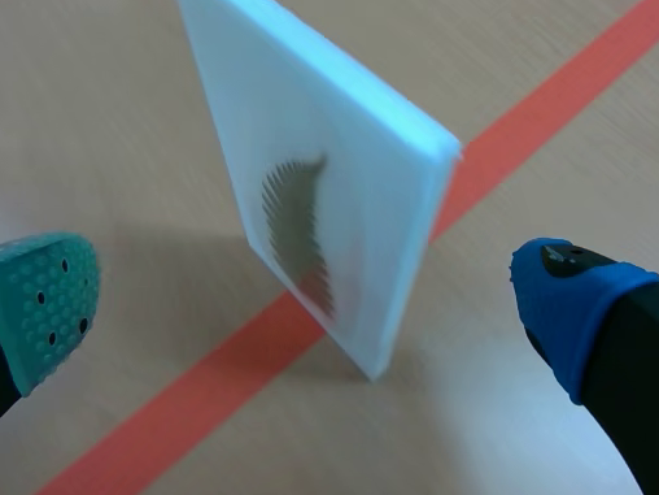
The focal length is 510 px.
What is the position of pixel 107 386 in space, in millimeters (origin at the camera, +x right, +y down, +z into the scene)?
(-71, 45, 166)

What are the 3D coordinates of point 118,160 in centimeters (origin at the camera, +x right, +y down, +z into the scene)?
(-8.4, -3.5, 20.5)

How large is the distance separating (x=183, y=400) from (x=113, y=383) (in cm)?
2.4

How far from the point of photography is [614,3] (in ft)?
0.789

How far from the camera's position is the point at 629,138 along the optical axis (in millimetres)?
204

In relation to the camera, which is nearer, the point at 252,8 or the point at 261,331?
the point at 252,8

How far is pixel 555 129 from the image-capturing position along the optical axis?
0.680 feet

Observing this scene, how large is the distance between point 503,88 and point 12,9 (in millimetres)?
233

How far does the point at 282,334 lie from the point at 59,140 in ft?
0.410

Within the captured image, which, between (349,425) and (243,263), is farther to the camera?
(243,263)

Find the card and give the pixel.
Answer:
(321, 194)

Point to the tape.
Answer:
(191, 389)

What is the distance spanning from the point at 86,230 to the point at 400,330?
12.1 cm

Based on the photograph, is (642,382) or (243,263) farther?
(243,263)

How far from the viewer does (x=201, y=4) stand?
8.9 centimetres

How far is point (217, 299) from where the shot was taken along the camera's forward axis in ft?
0.584

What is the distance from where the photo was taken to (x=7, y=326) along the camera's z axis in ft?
0.293

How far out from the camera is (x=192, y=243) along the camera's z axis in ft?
0.615

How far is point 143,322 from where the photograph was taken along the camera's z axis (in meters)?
0.175
